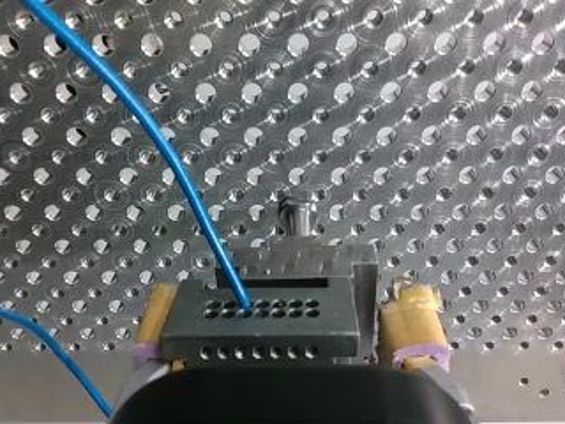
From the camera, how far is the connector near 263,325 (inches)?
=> 4.4 inches
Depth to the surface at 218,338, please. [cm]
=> 11.2 centimeters
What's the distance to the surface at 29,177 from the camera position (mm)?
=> 254 millimeters
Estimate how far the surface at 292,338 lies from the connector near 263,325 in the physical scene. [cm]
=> 0.7 centimeters
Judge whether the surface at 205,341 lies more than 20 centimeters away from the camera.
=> No
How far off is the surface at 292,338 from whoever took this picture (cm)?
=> 10.9 centimeters
